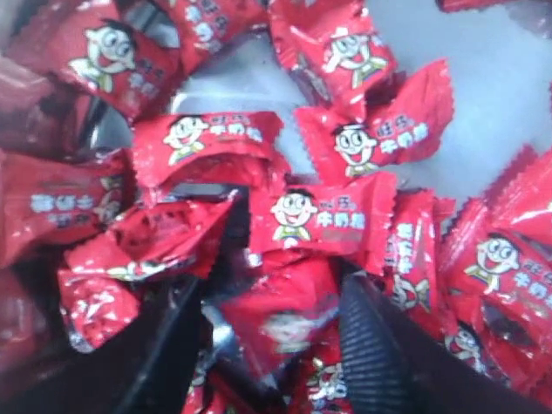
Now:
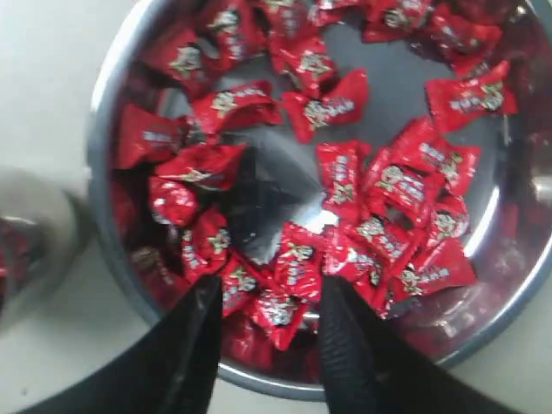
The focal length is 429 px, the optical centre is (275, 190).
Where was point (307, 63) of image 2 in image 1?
[341, 53]
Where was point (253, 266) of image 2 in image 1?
[252, 403]
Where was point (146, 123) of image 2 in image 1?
[35, 180]
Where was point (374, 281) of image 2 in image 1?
out of view
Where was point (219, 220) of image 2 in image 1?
hidden
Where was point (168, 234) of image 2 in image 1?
hidden
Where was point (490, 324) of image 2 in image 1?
out of view
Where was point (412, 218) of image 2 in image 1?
[536, 335]
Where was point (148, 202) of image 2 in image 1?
[60, 310]
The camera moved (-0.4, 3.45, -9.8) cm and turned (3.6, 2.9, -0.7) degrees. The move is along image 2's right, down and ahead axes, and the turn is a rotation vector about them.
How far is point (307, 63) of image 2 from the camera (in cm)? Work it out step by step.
Match in image 1: (341, 53)
Lens distortion: small
Corrected for the turn = (341, 53) rotated by (-3.6, -2.9, 0.7) degrees = (319, 84)
Shift in y = 84 − 63 = 21 px
Pixels from centre = 84 − 190 = -106 px
Depth = (focal length × move down − pixels from centre × move ahead) ÷ shift = (429 × 3.45 − (-106) × (-9.8)) ÷ 21 = (1480.05 − 1038.8) ÷ 21 = 441.25 ÷ 21 = 21.0 cm
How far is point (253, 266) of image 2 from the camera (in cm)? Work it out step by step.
Match in image 1: (252, 403)
Lens distortion: small
Corrected for the turn = (252, 403) rotated by (-3.6, -2.9, 0.7) degrees = (226, 438)
Shift in y = 438 − 266 = 172 px
Pixels from centre = 438 − 190 = 248 px
Depth = (focal length × move down − pixels from centre × move ahead) ÷ shift = (429 × 3.45 − 248 × (-9.8)) ÷ 172 = (1480.05 − (-2430.4)) ÷ 172 = 3910.45 ÷ 172 = 22.7 cm
